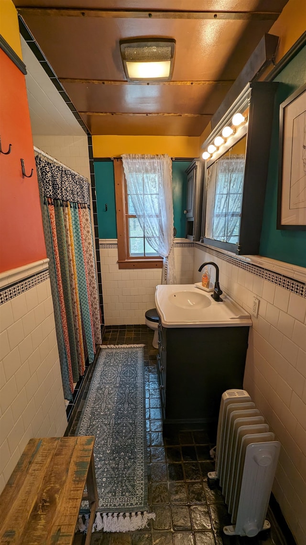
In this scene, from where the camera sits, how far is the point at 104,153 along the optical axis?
8.51 feet

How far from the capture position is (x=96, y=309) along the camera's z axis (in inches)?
97.8

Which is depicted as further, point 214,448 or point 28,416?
point 214,448

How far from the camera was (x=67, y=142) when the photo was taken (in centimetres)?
253

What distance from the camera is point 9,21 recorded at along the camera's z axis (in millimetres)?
1029

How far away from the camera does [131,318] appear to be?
307 cm

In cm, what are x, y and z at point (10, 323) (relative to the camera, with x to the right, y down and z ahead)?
(-62, 22, 96)

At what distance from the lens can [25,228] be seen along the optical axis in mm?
1110

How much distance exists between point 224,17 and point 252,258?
1254mm

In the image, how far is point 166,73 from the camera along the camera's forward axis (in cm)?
149

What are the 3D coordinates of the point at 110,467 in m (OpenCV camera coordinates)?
(-0.26, 1.20, 1.36)

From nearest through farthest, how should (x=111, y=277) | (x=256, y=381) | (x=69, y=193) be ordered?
(x=256, y=381) < (x=69, y=193) < (x=111, y=277)

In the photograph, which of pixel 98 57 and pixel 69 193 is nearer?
pixel 98 57

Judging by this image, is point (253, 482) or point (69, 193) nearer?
point (253, 482)

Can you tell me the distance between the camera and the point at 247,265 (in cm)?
141

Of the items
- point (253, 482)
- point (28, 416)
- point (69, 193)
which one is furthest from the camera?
point (69, 193)

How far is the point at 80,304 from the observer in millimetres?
2102

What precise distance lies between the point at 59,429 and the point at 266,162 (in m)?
2.05

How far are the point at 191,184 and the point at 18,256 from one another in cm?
196

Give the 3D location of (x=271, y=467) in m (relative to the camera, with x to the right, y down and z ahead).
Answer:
(0.49, 0.81, 0.91)

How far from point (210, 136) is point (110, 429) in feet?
7.87

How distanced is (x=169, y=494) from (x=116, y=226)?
2.46 m

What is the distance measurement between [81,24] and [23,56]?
451mm
